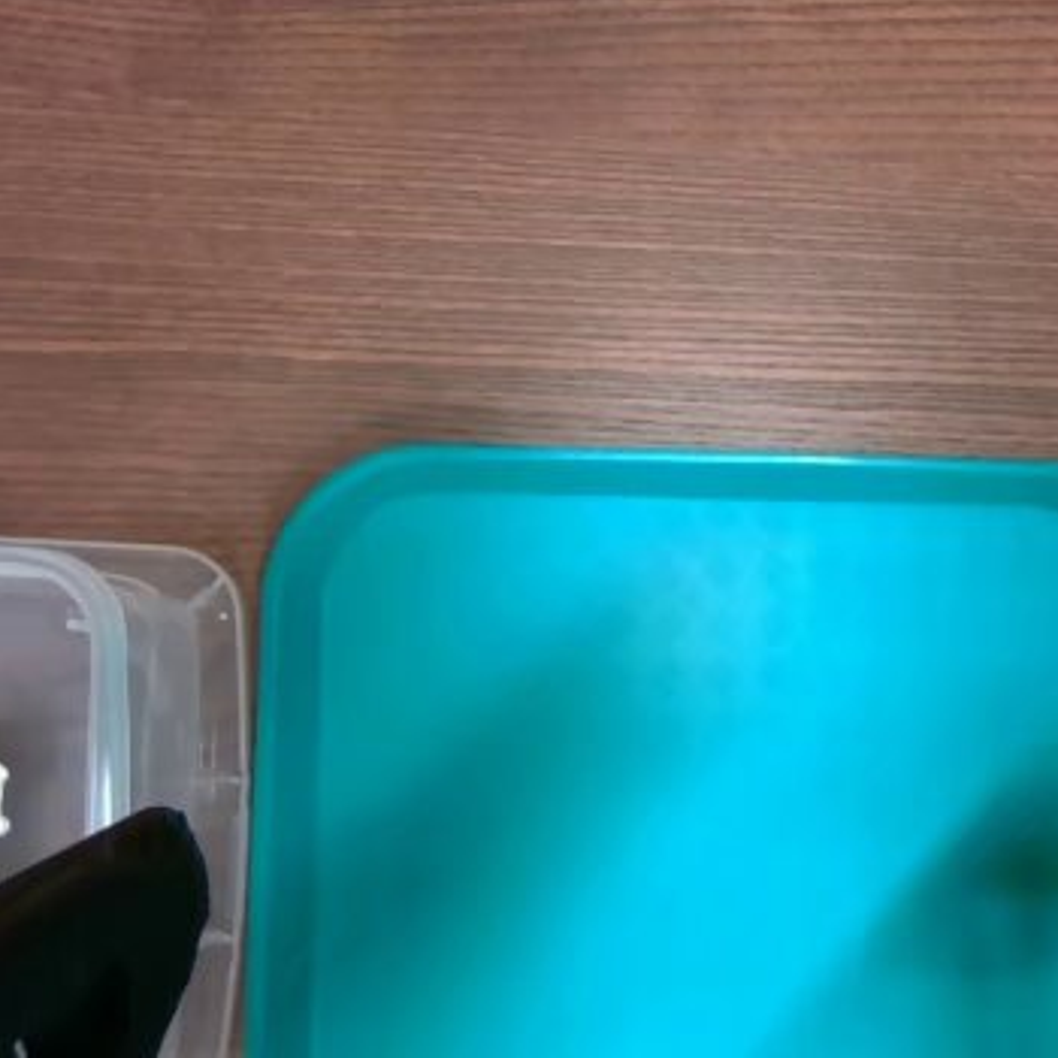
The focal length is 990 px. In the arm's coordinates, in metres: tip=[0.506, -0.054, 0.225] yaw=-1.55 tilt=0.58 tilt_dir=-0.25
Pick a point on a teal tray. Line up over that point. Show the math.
Teal tray: at (720, 711)
Spot straight below the gripper: (546, 686)
Error right in the image ~ 0.057 m
Error up in the image ~ -0.008 m
Image right, in the arm's axes = (cos(yaw), sin(yaw)) = (cos(-1.55), sin(-1.55)) = (0.021, -1.000)
Image up, in the arm's axes = (-sin(yaw), cos(yaw)) = (1.000, 0.021)
Move = error right * image right + error up * image up = 0.057 * (0.021, -1.000) + (-0.008) * (1.000, 0.021) = (-0.007, -0.057) m
Goal = tip + move = (0.506, -0.054) + (-0.007, -0.057) = (0.499, -0.111) m
Distance to move = sqrt((-0.007)**2 + (-0.057)**2) = 0.057 m
Lined up already (within 0.02 m)? 0.057 >= 0.02, so no
